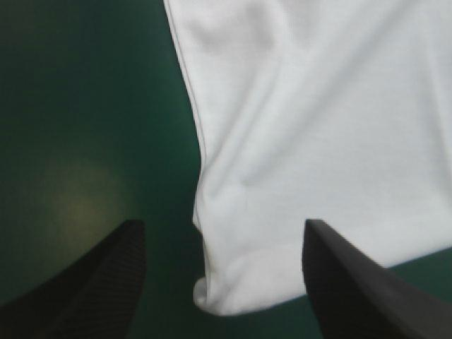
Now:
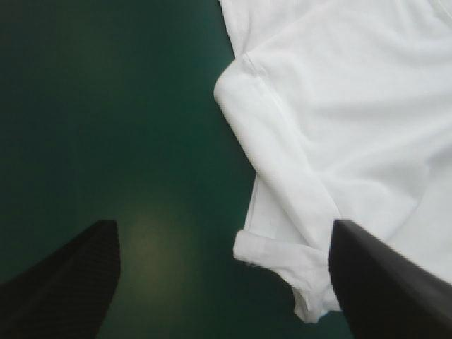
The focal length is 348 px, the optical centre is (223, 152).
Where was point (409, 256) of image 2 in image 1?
[362, 55]
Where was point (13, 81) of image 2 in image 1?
out of view
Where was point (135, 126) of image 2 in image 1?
out of view
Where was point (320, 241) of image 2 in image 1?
[245, 34]
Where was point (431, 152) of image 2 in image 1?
out of view
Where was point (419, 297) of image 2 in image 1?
on the gripper
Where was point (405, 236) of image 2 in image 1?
[358, 29]
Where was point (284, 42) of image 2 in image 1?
out of view
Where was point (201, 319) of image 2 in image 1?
[74, 153]
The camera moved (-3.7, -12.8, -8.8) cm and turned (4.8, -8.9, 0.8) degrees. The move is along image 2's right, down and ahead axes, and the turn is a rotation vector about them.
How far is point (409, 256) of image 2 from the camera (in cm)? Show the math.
Same point in image 1: (362, 55)
Lens distortion: small
With the camera's turn undone = (362, 55) rotated by (-4.8, 8.9, -0.8) degrees = (424, 77)
Shift in y = 77 - 256 = -179 px
Pixels from centre = 77 - 152 = -75 px
Depth = (focal length * move down - pixels from centre * move ahead) / shift = (348 * (-12.8) - (-75) * (-8.8)) / (-179) = (-4454.4 - 660) / (-179) = -5114.4 / (-179) = 28.6 cm
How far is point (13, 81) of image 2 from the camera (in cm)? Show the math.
Same point in image 1: out of view, so can't triangulate
Depth ≈ 35.5 cm
